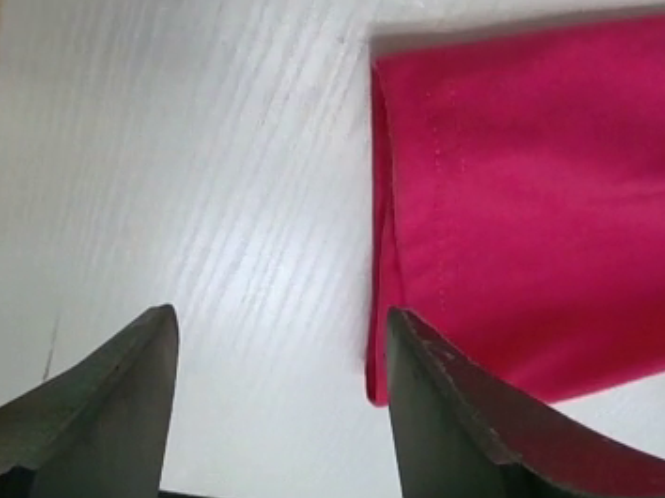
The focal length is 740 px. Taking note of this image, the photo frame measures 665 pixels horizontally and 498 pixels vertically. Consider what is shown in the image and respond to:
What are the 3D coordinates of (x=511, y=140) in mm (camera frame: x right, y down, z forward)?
(49, -30, 203)

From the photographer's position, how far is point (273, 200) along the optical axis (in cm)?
23.0

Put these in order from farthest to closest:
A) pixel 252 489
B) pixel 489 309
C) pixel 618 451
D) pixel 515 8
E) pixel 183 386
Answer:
pixel 252 489, pixel 183 386, pixel 489 309, pixel 515 8, pixel 618 451

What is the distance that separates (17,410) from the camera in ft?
0.29

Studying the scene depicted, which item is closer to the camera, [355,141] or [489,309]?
[355,141]

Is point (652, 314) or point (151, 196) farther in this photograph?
point (652, 314)

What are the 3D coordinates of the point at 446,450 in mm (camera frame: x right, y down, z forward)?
(14, 25, 94)

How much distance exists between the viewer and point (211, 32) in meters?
0.19

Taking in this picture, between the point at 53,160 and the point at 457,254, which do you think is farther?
the point at 457,254

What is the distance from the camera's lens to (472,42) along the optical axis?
0.20 m

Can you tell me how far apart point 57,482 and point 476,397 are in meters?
0.05

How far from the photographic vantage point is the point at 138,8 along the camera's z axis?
0.19 meters

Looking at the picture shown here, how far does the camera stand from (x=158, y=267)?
0.797 ft

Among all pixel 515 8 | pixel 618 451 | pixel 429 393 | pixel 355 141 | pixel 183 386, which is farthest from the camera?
pixel 183 386

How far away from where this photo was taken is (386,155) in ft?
0.71

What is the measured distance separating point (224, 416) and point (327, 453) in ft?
0.17

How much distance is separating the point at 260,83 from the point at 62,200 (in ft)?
0.24

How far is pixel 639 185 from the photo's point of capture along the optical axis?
0.22 m

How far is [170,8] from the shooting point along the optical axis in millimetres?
187

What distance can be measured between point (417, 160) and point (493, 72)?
3.0 cm

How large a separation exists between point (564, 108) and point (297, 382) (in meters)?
0.14

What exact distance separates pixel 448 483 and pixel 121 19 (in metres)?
0.15

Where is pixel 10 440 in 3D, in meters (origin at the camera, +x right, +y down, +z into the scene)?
(-0.036, 0.021, 0.079)
